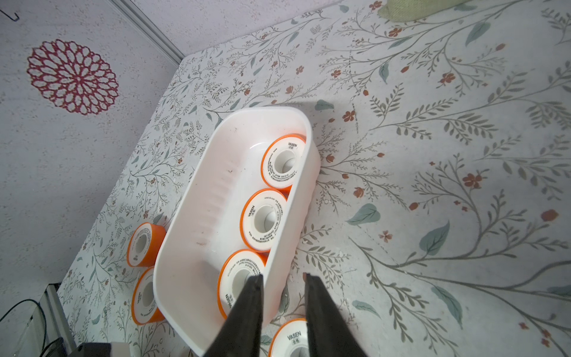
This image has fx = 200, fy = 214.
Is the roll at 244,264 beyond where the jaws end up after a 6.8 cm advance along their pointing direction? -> yep
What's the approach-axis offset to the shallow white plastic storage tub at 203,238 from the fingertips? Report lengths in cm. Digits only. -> 16.2
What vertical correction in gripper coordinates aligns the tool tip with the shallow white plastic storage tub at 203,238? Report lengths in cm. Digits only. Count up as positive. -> -12.4
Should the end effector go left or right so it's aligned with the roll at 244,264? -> left
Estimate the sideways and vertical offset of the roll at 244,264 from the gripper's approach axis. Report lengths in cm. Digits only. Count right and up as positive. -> -4.6, -10.3
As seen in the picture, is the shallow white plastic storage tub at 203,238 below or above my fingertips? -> above
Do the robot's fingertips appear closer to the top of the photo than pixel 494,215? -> nope
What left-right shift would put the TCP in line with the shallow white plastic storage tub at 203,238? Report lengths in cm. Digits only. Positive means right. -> -12.0
